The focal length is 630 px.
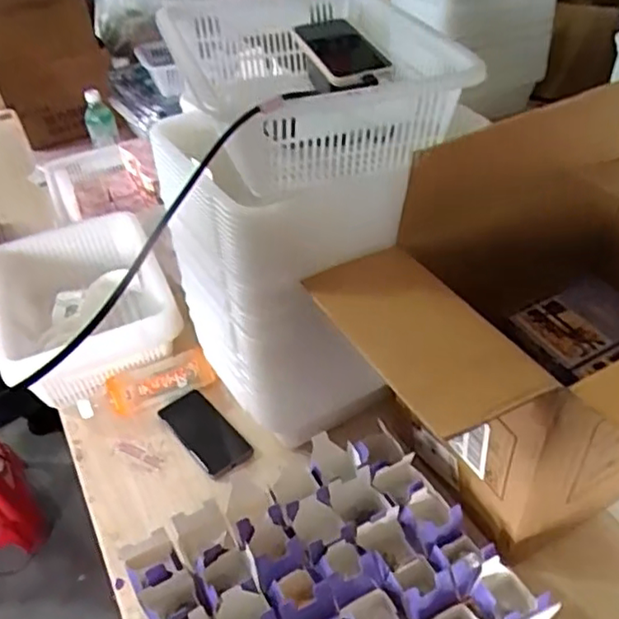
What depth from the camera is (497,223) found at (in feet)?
2.486

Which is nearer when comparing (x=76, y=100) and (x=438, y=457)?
(x=438, y=457)

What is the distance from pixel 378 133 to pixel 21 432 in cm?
171.2

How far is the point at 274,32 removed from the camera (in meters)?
0.800

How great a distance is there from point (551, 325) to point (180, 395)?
22.71 inches

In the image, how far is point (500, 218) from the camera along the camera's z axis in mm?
754

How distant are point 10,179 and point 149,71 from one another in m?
0.464

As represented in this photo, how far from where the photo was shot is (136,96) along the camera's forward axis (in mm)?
1564

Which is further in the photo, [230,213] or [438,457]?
[438,457]

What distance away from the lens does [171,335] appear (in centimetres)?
100.6

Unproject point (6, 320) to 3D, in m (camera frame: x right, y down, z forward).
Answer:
(-0.512, 0.018, 1.080)

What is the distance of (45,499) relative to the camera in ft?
5.994

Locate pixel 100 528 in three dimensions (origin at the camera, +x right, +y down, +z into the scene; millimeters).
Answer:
(-285, 298, 858)

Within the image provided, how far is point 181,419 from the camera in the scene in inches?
38.62

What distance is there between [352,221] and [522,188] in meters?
0.217

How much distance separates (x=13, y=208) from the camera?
5.017 feet

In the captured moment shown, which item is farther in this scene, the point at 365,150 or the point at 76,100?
the point at 76,100

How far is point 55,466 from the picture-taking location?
1.892m

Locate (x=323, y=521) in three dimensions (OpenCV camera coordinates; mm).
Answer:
(17, 258, 760)

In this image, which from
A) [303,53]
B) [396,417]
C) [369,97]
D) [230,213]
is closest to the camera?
[369,97]

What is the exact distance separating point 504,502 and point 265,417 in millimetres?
311

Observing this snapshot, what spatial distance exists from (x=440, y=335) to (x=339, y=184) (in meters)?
0.180

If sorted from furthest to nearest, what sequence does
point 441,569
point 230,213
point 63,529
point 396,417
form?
point 63,529, point 396,417, point 441,569, point 230,213
